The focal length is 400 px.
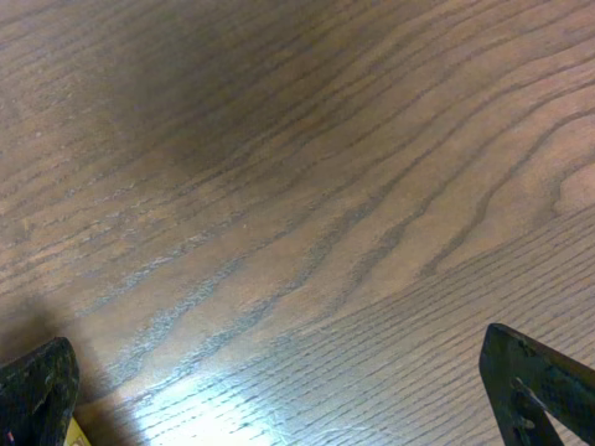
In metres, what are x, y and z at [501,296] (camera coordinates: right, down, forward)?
(0.103, 0.037, 0.211)

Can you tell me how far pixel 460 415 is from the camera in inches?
8.15

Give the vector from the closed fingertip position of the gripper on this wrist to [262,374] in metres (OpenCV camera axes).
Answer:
(-0.011, 0.040, 0.102)

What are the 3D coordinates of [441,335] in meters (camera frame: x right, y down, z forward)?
(0.072, 0.056, 0.207)

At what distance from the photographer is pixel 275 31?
0.660 ft

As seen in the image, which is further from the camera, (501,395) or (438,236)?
(438,236)

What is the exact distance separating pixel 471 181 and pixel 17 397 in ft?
0.673

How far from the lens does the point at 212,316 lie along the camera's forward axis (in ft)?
0.640

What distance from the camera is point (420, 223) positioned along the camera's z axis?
0.207m

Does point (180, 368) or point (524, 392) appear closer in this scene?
point (524, 392)

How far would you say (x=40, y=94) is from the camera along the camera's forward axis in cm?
18.7

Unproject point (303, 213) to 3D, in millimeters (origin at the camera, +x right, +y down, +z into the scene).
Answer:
(2, -5, 201)

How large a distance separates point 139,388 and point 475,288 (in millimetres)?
174

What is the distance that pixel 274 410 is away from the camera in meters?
0.197

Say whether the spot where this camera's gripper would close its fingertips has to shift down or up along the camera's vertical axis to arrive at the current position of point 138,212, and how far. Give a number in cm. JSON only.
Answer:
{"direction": "up", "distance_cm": 4.0}

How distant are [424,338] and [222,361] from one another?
0.101m

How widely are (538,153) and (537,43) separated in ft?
0.187

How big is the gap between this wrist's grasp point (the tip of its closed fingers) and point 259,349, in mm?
107

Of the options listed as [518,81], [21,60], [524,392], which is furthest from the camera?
[518,81]

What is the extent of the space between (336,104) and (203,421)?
17.0 centimetres

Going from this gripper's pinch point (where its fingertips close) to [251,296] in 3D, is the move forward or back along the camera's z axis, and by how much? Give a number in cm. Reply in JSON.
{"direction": "forward", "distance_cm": 10.3}

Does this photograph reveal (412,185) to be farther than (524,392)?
Yes

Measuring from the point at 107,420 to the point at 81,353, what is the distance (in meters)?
0.035

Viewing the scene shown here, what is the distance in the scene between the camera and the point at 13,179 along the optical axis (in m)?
0.185

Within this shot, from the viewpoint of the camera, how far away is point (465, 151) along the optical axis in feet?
0.691

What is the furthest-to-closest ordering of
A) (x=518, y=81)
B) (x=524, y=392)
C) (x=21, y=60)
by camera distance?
1. (x=518, y=81)
2. (x=21, y=60)
3. (x=524, y=392)

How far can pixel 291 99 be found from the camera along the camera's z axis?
0.661 ft
